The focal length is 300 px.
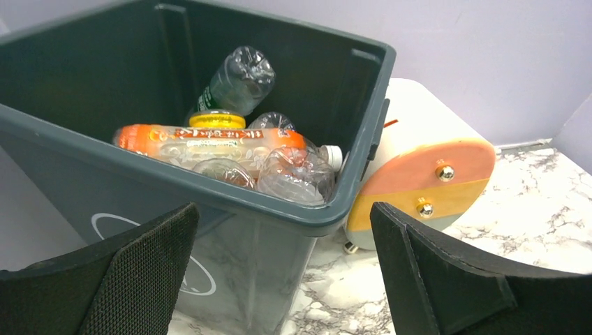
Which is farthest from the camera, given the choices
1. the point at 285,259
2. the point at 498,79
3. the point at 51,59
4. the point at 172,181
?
the point at 498,79

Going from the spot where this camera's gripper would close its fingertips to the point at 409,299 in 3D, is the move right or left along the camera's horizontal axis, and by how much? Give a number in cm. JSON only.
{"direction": "right", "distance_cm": 4.5}

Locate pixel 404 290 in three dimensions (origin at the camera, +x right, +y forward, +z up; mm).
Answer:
(38, 108, -43)

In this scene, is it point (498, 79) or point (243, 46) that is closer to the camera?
point (243, 46)

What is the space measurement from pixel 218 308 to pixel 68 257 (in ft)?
1.00

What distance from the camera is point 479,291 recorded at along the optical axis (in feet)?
0.21

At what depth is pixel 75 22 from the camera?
11.79 inches

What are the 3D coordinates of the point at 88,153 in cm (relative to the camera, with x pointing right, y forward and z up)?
(-12.1, 17.3, 1.0)

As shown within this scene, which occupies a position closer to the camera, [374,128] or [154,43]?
[374,128]

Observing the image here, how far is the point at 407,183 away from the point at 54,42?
0.42 m

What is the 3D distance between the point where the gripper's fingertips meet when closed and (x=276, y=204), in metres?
0.01

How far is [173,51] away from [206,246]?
0.939 feet

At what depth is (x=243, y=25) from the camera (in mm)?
363

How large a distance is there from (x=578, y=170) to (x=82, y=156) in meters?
1.05

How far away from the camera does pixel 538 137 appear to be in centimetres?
87.4

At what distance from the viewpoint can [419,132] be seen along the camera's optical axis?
377 mm

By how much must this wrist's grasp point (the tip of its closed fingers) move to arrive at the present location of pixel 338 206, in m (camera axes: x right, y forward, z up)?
(0.029, 0.014, -0.001)

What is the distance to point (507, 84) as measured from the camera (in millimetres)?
676

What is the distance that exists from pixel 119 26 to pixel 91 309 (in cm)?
35.7

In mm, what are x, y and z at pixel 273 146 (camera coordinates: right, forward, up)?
(-25, 296, 24)

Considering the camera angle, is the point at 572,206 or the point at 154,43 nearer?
the point at 154,43

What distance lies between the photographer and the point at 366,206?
42.4 centimetres

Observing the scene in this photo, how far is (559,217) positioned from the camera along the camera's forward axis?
2.144 feet

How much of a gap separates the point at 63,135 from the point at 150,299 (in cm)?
13.3

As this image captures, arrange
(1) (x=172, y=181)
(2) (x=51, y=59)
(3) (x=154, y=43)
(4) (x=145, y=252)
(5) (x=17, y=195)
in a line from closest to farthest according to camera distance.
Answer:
(4) (x=145, y=252)
(1) (x=172, y=181)
(2) (x=51, y=59)
(5) (x=17, y=195)
(3) (x=154, y=43)

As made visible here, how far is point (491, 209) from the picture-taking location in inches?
25.60

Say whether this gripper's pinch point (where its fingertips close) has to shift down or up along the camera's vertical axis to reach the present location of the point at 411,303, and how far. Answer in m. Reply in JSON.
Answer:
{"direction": "down", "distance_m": 0.026}
